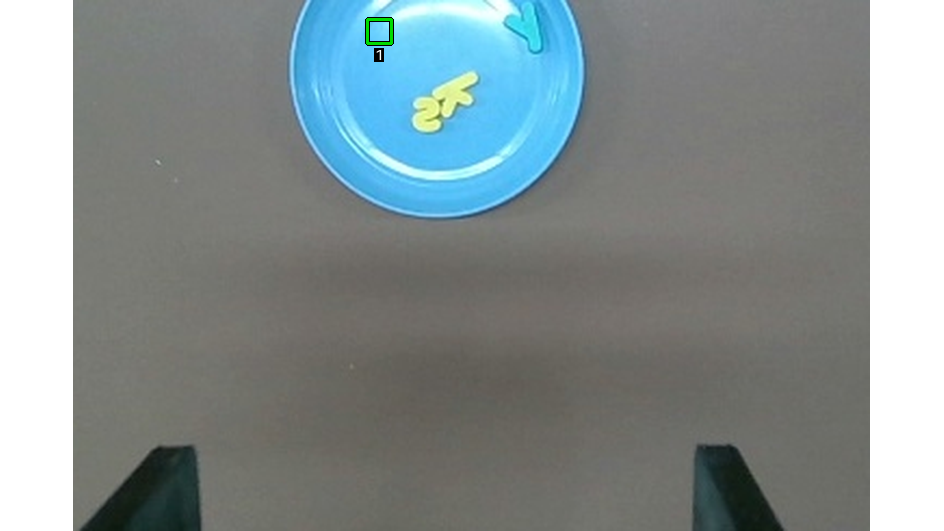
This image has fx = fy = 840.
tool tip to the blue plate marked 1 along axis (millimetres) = 427
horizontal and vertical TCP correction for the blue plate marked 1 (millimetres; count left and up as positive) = 75, 104
